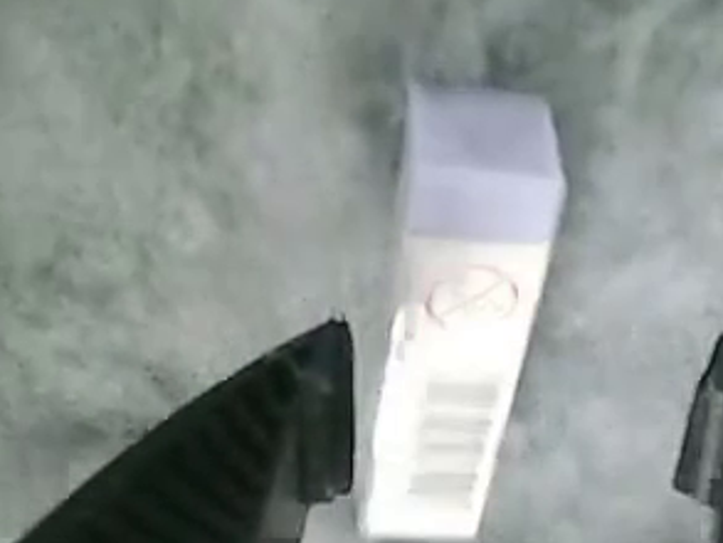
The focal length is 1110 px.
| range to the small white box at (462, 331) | 0.12 meters |
